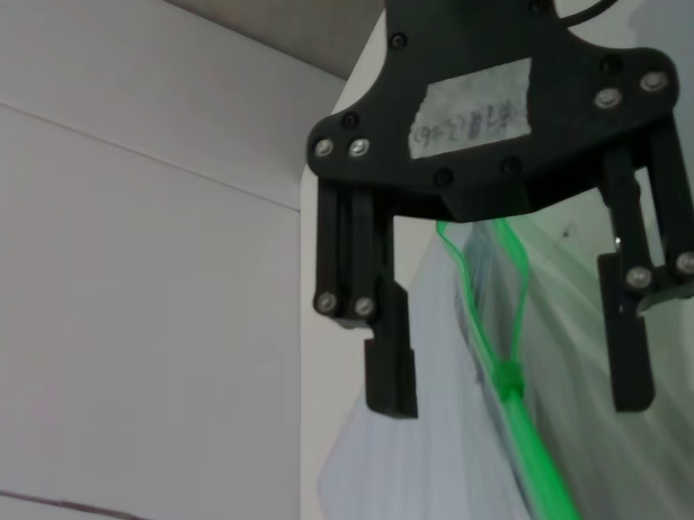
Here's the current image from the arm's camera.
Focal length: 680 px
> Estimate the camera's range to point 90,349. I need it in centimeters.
Roughly 51.0 cm.
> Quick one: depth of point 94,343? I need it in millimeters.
It's about 515 mm away.
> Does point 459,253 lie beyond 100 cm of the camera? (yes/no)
No
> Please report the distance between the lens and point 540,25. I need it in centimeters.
16.4 cm.
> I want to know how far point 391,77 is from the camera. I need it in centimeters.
About 17.8 cm.
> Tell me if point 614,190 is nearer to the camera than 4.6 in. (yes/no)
No
